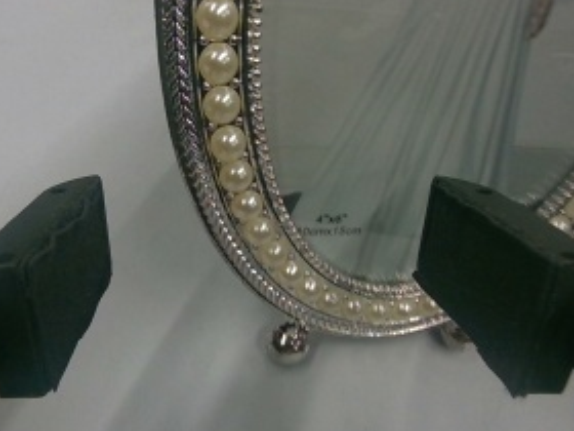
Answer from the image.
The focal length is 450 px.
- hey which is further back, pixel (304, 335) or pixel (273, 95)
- Pixel (304, 335).
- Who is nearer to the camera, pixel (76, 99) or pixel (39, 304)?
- Pixel (39, 304).
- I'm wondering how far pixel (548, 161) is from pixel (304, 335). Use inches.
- Around 3.8 inches.
